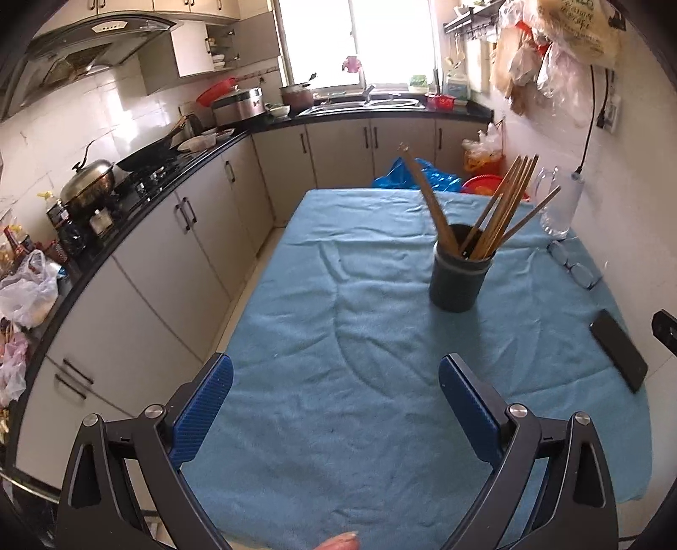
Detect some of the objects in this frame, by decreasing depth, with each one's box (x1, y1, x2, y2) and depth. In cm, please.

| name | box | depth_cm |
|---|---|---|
| silver rice cooker | [212, 87, 265, 127] | 119.4 |
| blue plastic bag | [372, 158, 462, 192] | 93.9 |
| black frying pan | [117, 116, 187, 172] | 87.8 |
| dark gray cup | [429, 224, 493, 312] | 30.4 |
| wooden chopstick | [399, 144, 460, 256] | 30.3 |
| wooden chopstick | [470, 157, 528, 260] | 29.4 |
| wooden chopstick | [484, 155, 539, 257] | 27.8 |

